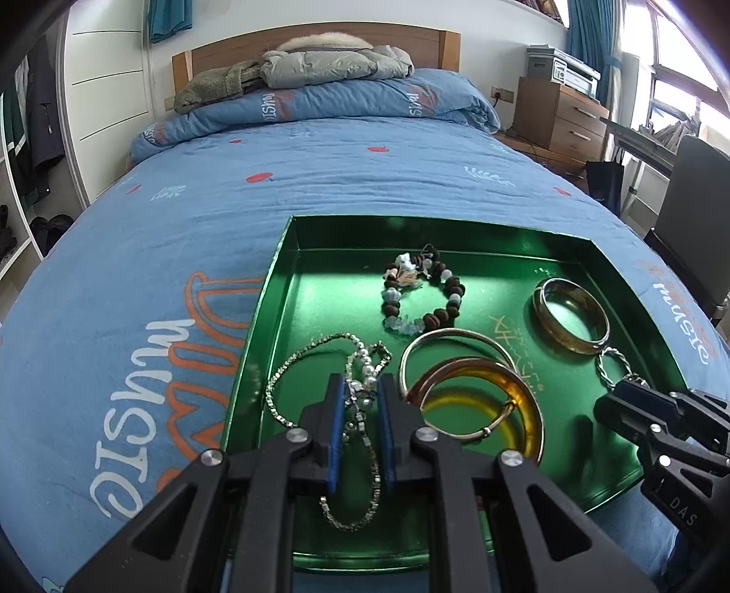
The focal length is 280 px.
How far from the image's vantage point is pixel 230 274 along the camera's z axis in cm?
21.1

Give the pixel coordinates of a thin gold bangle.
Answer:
[456,333]

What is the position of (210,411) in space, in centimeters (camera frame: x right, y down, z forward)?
(-8.3, 5.7, 13.0)

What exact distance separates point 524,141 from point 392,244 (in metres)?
1.54

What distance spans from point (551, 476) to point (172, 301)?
0.929 ft

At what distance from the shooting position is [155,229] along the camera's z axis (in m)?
0.28

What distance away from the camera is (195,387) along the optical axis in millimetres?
140

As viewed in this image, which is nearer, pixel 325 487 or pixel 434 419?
pixel 325 487

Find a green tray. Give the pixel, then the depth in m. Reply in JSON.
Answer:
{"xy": [278, 292], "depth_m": 0.171}

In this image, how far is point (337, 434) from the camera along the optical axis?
7.8cm

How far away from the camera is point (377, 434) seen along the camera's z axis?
121 mm

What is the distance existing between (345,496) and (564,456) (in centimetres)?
12.0

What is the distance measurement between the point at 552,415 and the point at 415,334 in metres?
0.10

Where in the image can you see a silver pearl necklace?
(368, 369)

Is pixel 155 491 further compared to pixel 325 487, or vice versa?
pixel 155 491

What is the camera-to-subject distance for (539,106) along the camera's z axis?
1043 millimetres

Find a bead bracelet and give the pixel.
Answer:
[452, 292]

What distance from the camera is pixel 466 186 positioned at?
1.224ft

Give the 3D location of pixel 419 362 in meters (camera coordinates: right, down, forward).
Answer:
(0.033, 0.031, 0.156)

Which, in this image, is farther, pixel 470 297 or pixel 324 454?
pixel 470 297

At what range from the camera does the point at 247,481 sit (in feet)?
0.20
